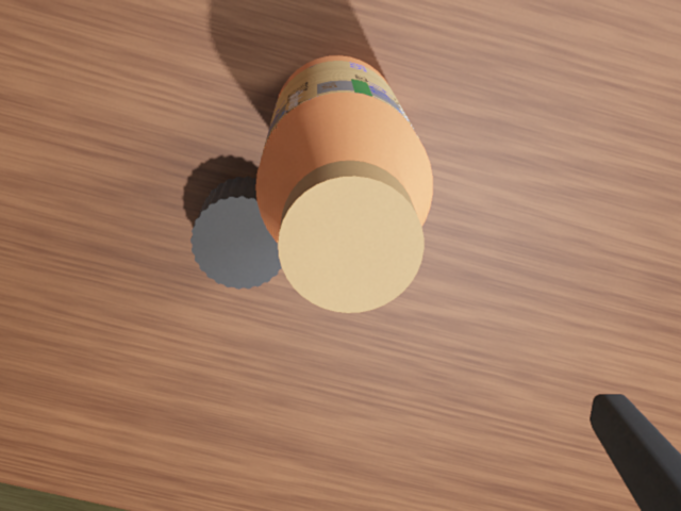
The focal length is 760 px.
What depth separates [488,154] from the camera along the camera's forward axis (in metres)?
0.29

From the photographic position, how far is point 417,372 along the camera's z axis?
0.32 meters

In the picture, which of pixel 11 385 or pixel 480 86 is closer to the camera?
pixel 480 86

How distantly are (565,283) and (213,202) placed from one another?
0.14m

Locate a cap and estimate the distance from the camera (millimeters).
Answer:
[234, 237], 270 millimeters

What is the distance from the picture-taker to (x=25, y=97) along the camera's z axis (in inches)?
10.85

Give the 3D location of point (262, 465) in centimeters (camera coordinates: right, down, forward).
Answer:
(-3.5, 9.4, 33.7)

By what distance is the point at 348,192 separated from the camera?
152 millimetres

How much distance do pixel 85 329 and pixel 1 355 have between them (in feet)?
0.13

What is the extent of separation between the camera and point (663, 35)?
27.5cm

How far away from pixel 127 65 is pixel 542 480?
249mm

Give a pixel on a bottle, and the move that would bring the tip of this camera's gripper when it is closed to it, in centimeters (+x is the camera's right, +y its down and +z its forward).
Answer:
(344, 186), offset (0.7, -3.5, 4.1)

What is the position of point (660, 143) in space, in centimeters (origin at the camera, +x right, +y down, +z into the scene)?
(12.0, -4.2, 28.9)

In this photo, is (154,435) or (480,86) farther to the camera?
(154,435)

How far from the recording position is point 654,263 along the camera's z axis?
0.31 metres

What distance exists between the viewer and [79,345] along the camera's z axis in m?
0.31

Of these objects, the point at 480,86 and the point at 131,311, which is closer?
the point at 480,86

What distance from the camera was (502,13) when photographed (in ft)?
0.89

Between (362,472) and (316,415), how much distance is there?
0.04m
